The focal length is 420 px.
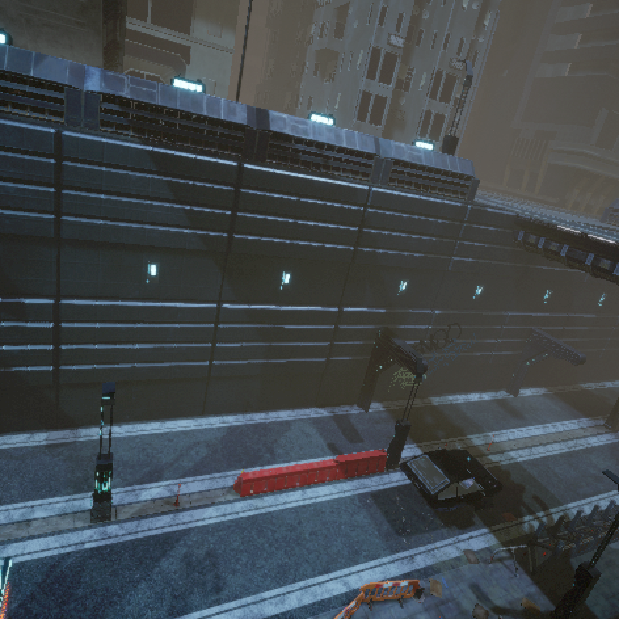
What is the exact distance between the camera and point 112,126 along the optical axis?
1439 cm

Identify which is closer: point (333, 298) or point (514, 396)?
point (333, 298)

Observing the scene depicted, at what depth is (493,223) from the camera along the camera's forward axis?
2227 cm

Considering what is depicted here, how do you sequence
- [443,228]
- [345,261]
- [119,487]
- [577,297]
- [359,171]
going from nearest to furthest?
[119,487]
[359,171]
[345,261]
[443,228]
[577,297]

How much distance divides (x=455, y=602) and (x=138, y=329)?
1516cm

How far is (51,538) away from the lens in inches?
546

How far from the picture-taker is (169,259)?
54.9ft

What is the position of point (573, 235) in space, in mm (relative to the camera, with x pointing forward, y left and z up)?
(19696, -12676, 3587)

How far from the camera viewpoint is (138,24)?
28.1m

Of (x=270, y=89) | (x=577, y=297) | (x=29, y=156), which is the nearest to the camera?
(x=29, y=156)

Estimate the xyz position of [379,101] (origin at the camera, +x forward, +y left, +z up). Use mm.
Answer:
(31613, -5463, 16180)

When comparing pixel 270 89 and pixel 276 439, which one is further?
pixel 270 89

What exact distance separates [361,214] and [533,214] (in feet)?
34.5

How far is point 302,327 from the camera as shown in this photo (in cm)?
2035

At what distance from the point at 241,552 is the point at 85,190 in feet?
44.3

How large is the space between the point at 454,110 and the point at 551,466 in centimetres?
2914

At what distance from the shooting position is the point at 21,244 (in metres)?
14.6

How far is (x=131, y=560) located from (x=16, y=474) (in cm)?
572

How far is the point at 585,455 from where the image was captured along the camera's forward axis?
79.0ft

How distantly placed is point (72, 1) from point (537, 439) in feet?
103

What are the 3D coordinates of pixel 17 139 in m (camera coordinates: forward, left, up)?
(13.09, 9.16, 5.37)

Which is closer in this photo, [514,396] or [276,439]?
[276,439]

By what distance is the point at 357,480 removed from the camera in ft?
61.7
